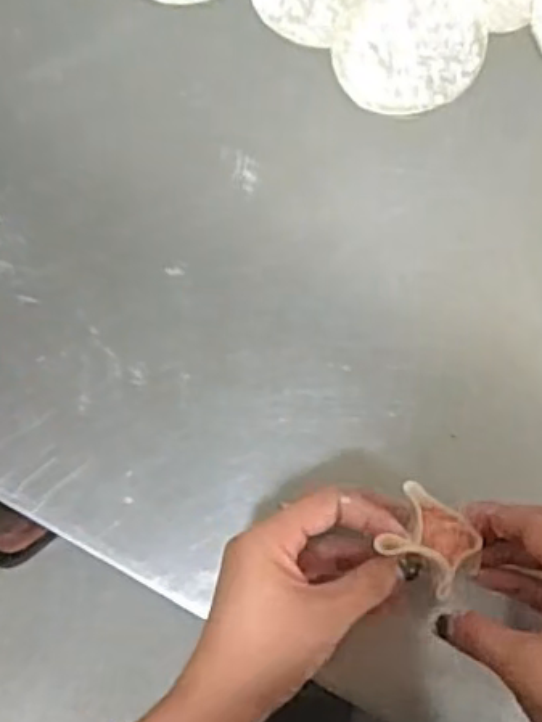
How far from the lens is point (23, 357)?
0.53 meters

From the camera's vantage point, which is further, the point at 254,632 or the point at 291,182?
the point at 291,182

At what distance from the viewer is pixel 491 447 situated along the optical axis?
478 millimetres

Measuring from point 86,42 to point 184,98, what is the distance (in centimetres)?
7.0

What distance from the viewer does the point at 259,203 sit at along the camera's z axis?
1.718 ft

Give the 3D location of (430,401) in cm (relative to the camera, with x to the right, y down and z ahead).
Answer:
(8.4, 2.2, 48.8)

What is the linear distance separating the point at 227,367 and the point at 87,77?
0.626 ft

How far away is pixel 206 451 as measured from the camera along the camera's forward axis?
0.50 metres

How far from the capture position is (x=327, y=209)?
51.8cm

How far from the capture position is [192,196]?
1.736ft

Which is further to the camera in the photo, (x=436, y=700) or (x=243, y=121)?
(x=243, y=121)

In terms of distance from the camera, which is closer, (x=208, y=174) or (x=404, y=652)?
(x=404, y=652)

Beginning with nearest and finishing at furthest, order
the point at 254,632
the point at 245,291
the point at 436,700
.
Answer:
the point at 254,632
the point at 436,700
the point at 245,291

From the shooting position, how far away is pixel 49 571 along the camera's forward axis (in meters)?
1.26

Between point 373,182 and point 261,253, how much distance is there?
0.07 meters

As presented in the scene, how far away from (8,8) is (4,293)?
17.1cm

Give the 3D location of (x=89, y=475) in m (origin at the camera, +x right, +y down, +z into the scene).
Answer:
(-0.100, 0.064, 0.502)

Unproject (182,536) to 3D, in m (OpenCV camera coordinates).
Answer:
(-0.048, 0.095, 0.486)

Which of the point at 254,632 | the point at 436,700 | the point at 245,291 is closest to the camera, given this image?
the point at 254,632

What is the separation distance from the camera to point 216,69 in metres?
0.54

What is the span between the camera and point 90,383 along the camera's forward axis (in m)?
0.51

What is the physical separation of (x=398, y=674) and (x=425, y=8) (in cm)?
36.4

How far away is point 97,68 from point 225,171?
0.10 meters
